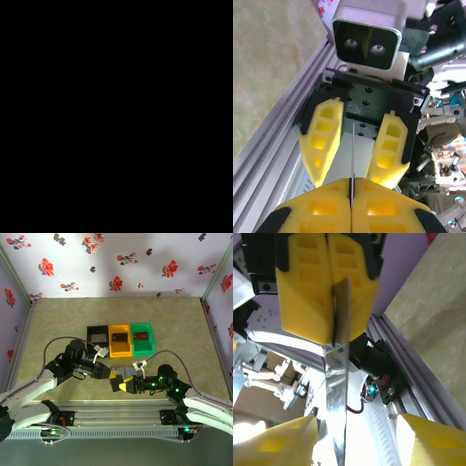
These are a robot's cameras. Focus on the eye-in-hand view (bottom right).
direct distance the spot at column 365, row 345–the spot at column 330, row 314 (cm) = 34.3
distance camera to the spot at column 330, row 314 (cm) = 8.4
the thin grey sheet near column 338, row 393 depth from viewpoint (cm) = 9.3
